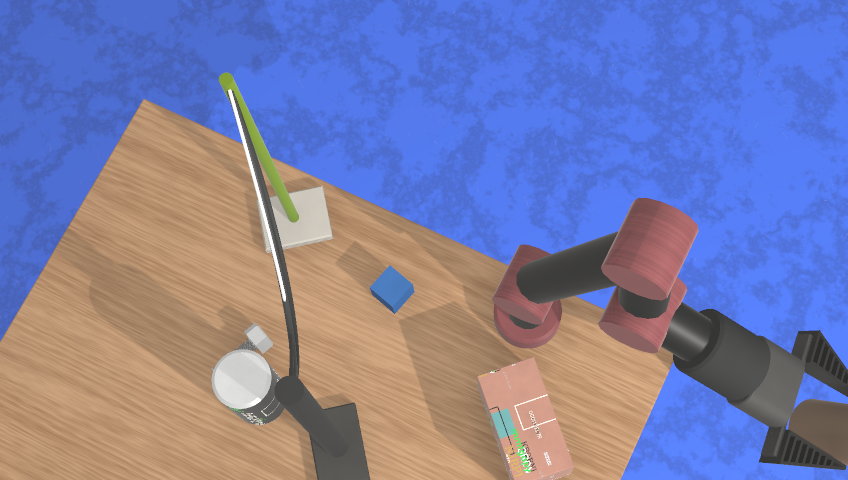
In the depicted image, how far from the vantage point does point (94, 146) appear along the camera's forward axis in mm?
2477

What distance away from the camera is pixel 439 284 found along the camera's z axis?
1.548 m

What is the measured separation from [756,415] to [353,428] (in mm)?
473

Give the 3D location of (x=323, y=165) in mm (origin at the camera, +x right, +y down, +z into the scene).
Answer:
(-191, -141, 2440)

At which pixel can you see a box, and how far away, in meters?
[524, 422], 1.417 meters

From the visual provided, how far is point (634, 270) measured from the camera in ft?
3.470

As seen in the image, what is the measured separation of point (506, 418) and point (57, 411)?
0.538 metres

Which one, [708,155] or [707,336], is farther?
[708,155]

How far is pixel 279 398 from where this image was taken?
3.741ft

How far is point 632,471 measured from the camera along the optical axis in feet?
7.358

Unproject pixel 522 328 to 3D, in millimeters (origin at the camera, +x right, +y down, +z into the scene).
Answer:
(114, 103, 1491)

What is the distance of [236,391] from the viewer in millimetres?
1399

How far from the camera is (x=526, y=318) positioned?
139.1cm

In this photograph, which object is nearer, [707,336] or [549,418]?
[707,336]

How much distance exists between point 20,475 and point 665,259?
848mm

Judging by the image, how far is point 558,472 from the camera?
4.618 feet

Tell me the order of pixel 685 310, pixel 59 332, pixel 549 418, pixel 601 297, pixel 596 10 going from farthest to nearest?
pixel 596 10
pixel 601 297
pixel 59 332
pixel 549 418
pixel 685 310

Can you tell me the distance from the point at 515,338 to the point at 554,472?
17.0 centimetres
